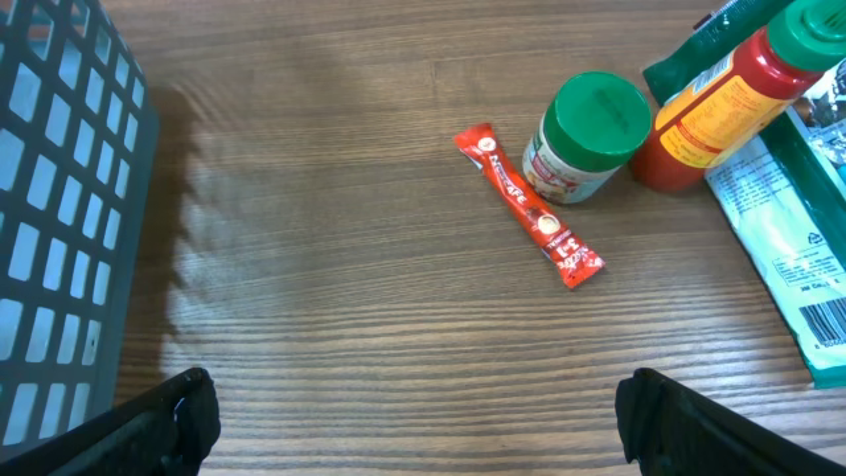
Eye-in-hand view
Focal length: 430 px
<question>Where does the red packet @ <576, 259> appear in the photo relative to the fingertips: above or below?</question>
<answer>above</answer>
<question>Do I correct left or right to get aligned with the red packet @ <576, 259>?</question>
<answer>right</answer>
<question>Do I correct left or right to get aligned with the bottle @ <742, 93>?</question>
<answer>right</answer>
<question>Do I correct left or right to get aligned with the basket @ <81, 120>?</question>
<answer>left</answer>
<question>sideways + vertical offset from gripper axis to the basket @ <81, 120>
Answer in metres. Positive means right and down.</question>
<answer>(-0.198, -0.026)</answer>
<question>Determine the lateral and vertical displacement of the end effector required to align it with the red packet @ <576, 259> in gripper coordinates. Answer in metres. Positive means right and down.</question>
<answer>(0.116, 0.084)</answer>
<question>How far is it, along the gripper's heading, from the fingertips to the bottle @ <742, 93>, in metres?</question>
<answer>0.198</answer>
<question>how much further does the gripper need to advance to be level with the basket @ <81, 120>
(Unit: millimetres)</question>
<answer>179</answer>
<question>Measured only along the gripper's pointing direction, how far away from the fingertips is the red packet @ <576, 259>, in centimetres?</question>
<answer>21.4</answer>
